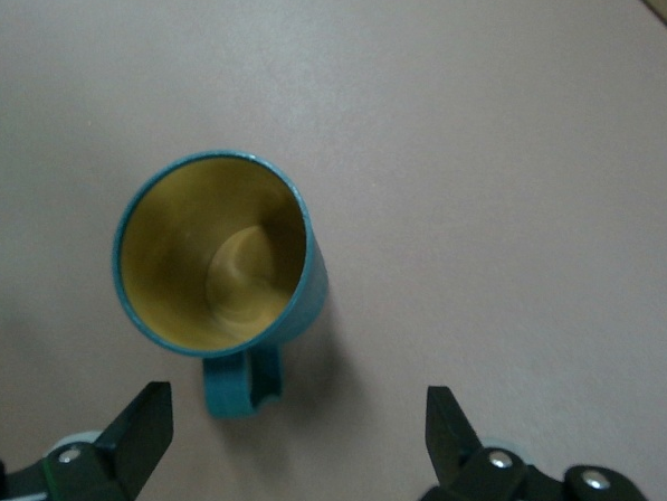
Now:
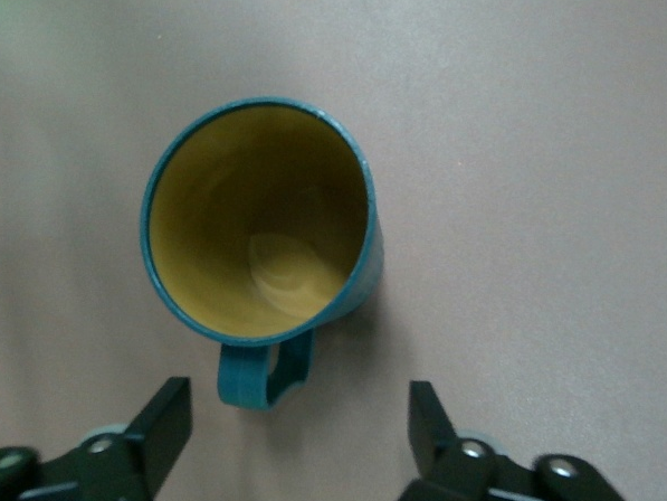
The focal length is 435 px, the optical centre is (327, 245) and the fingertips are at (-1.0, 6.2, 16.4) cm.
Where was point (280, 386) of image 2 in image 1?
[259, 397]
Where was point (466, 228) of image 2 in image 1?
[390, 236]
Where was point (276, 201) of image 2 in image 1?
[223, 245]
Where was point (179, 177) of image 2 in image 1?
[141, 230]
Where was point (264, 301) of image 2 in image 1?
[229, 335]
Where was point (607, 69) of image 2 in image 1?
[470, 94]
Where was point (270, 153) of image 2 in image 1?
[214, 201]
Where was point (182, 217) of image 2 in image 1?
[148, 266]
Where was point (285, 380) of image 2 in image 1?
[262, 392]
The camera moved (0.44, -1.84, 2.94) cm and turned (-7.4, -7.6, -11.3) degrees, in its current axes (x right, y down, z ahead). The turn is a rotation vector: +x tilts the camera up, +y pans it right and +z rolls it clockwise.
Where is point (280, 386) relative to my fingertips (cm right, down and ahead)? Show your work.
Same point in image 1: (259, 397)
Lens distortion: small
Corrected for the turn = (259, 397) rotated by (7.4, 7.6, 11.3) degrees = (297, 325)
Parallax in y = 325 − 386 = -61 px
Pixels from centre = 325 − 245 = 80 px
Depth = (focal length × move down − pixels from centre × move ahead) / parallax = (435 × (-1.84) − 80 × 2.94) / (-61) = (-800.4 − 235.2) / (-61) = -1035.6 / (-61) = 17.0 cm
Right of the camera = (x − centre x) × depth / focal length = (280 − 327) × 17.0 / 435 = -1.8 cm
Down from the camera = (y − centre y) × depth / focal length = (386 − 245) × 17.0 / 435 = 5.5 cm
From the fingertips = (right, down, depth) − fingertips = (-1.8, 5.5, 17.0) − (-1.0, 6.2, 16.4) = (-0.8, -0.7, 0.6) cm
Would closing now pinch that exact spot? maybe
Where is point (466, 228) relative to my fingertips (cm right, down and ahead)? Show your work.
Same point in image 1: (390, 236)
Lens distortion: small
Corrected for the turn = (390, 236) rotated by (7.4, 7.6, 11.3) degrees = (457, 197)
Parallax in y = 197 − 228 = -31 px
Pixels from centre = 197 − 245 = -48 px
Depth = (focal length × move down − pixels from centre × move ahead) / parallax = (435 × (-1.84) − (-48) × 2.94) / (-31) = (-800.4 − (-141.12)) / (-31) = -659.28 / (-31) = 21.3 cm
Right of the camera = (x − centre x) × depth / focal length = (466 − 327) × 21.3 / 435 = 6.8 cm
Down from the camera = (y − centre y) × depth / focal length = (228 − 245) × 21.3 / 435 = -0.8 cm
From the fingertips = (right, down, depth) − fingertips = (6.8, -0.8, 21.3) − (-1.0, 6.2, 16.4) = (7.8, -7.0, 4.9) cm
Would closing now pinch that exact spot? no
